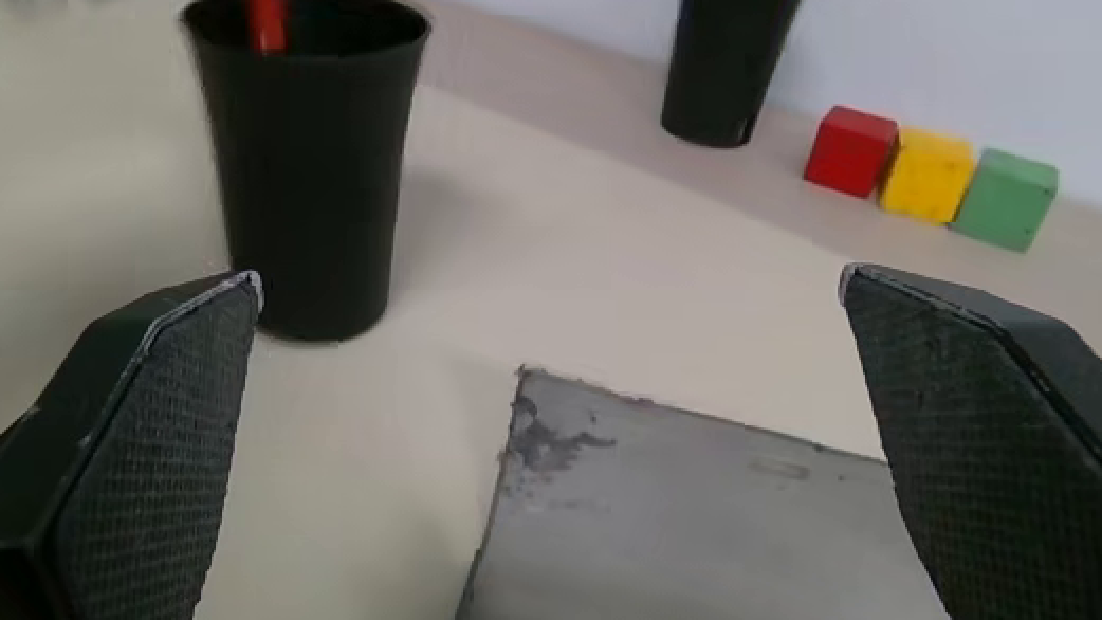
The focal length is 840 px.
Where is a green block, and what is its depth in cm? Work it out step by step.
Position in the image: (1012, 191)
Edge pixels: (990, 242), (1025, 159)
Apparent span = √((1025 - 990)² + (242 - 159)²) = 90 px
True span ≈ 5.1 cm
Depth = focal length × true span / apparent span = 840 × 5.1 / 90 = 47.6 cm
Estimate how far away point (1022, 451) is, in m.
0.068
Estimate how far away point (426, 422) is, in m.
0.288
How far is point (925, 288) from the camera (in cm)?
8.6
